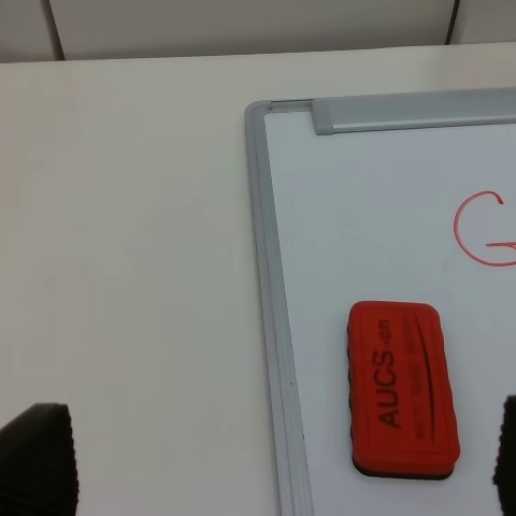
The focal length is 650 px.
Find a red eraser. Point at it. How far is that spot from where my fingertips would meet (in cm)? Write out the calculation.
Where the fingertips would meet: pixel (284, 421), depth ≈ 12.4 cm
Red eraser: pixel (401, 387), depth ≈ 37.4 cm
Ahead = object depth - fingertip depth = 37.4 - 12.4 = 25.0 cm
Right of the fingertips ≈ 7.4 cm
Down from the fingertips ≈ 4.2 cm
Straight-line distance = √(ahead² + right² + down²) = √(25.0² + 7.4² + 4.2²) = 26.4 cm
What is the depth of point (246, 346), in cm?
42.4
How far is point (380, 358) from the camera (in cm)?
38.7
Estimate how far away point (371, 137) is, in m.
0.563
